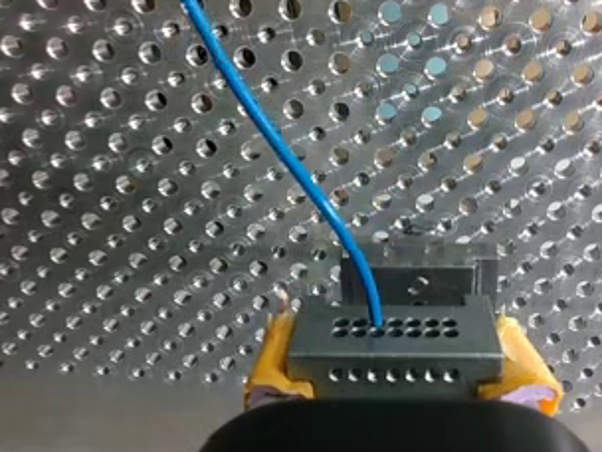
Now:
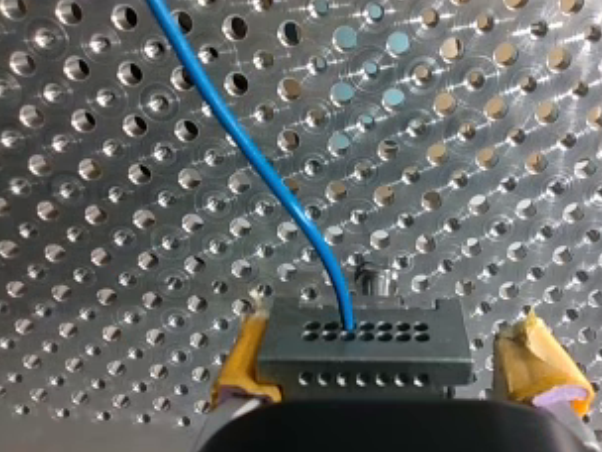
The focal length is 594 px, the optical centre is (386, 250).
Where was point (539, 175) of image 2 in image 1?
[576, 135]
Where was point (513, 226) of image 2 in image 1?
[553, 187]
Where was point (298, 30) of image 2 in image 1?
[345, 8]
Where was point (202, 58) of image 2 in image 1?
[261, 38]
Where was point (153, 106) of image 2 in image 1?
[217, 83]
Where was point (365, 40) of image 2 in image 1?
[408, 13]
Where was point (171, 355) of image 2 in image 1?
[236, 317]
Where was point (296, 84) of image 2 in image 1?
[345, 58]
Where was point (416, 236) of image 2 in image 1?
[459, 199]
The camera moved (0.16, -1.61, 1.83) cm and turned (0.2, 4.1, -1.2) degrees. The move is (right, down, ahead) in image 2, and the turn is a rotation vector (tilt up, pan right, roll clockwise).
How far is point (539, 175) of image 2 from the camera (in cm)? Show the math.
Same point in image 1: (576, 135)
Lens distortion: small
With the camera's turn undone = (576, 135) rotated by (-0.2, -4.1, 1.2) degrees = (532, 143)
Parallax in y = 143 - 175 = -32 px
Pixels from centre = 143 - 250 = -107 px
Depth = (focal length × move down - pixels from centre × move ahead) / parallax = (594 × (-1.61) - (-107) × 1.83) / (-32) = (-956.34 - (-195.81)) / (-32) = -760.53 / (-32) = 23.8 cm
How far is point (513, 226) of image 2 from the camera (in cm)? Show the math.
Same point in image 1: (553, 187)
Lens distortion: small
With the camera's turn undone = (553, 187) rotated by (-0.2, -4.1, 1.2) degrees = (509, 193)
Parallax in y = 193 - 226 = -33 px
Pixels from centre = 193 - 250 = -57 px
Depth = (focal length × move down - pixels from centre × move ahead) / parallax = (594 × (-1.61) - (-57) × 1.83) / (-33) = (-956.34 - (-104.31)) / (-33) = -852.03 / (-33) = 25.8 cm
